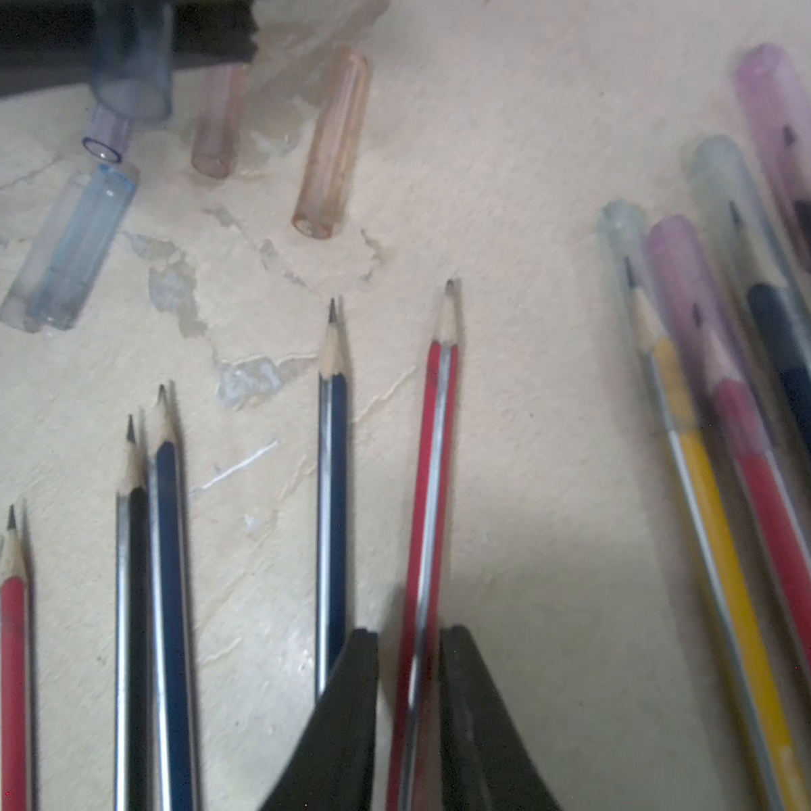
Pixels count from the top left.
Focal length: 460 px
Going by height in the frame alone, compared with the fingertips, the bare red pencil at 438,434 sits higher.
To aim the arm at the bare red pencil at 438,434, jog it 0.6cm to the right and 3.4cm up.
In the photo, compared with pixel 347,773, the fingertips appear higher.
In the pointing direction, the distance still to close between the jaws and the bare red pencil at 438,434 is 2.9cm.
